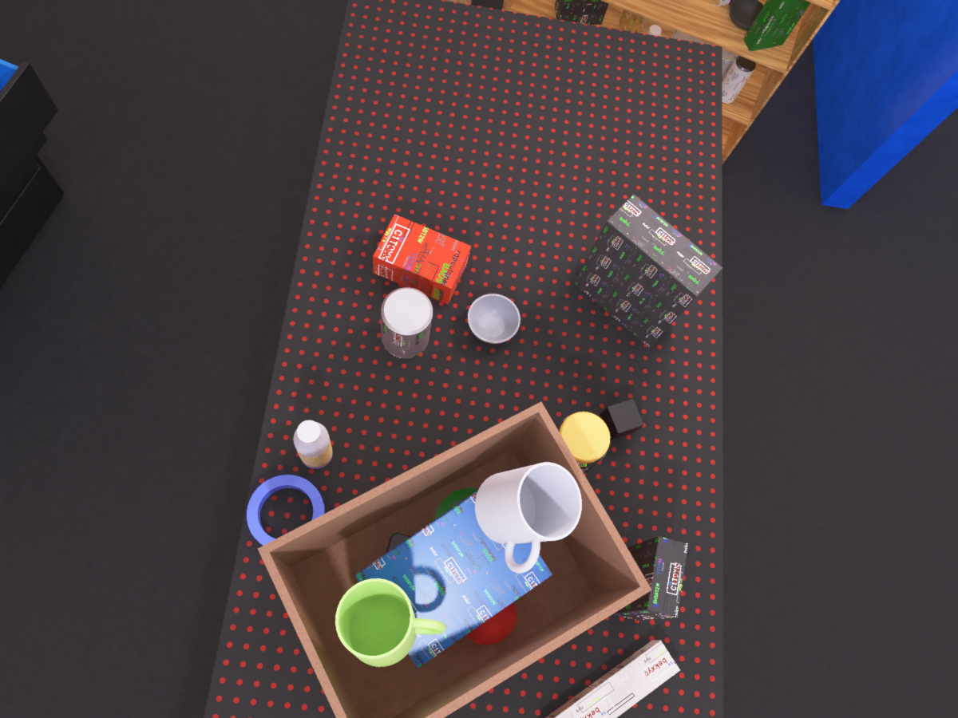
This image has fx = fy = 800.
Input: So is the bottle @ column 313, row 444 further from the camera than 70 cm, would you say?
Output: yep
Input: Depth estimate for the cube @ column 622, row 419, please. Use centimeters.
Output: 119.8
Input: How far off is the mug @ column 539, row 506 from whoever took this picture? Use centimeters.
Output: 101.7
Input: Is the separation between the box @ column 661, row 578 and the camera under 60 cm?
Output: nope
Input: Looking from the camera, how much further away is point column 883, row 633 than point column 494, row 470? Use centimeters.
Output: 72.7
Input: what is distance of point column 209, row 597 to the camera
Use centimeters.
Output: 177.4
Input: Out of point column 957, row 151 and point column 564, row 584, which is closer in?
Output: point column 564, row 584
